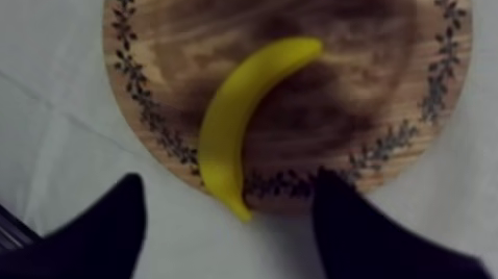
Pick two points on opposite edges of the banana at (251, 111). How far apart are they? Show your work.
Physical span ≈ 12.4 cm
Opposite edges: (215, 196), (282, 39)
Span in pixels = √((282 - 215)² + (196 - 39)²) = 171 px
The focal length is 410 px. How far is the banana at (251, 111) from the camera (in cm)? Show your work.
Depth = focal length · physical span / span in pixels = 410 · 12.4 / 171 = 29.7 cm
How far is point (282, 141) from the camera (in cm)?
31.2
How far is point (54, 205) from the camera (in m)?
0.362
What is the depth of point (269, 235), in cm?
32.0
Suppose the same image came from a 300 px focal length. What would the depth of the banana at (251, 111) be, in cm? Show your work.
Depth = focal length · physical span / span in pixels = 300 · 12.4 / 171 = 21.8 cm
